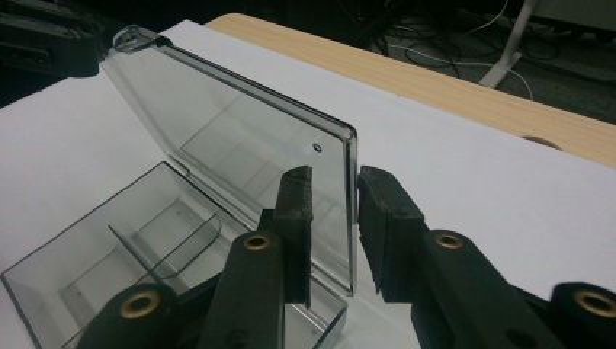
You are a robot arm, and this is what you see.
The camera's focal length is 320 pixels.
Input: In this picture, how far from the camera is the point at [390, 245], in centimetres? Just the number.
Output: 7.5
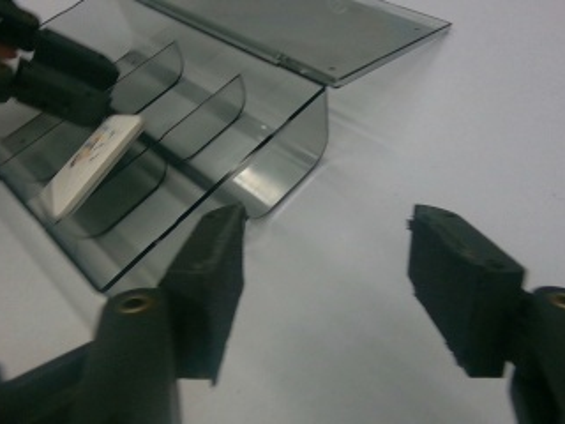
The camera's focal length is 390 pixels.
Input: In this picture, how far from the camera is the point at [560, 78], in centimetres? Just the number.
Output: 20.3
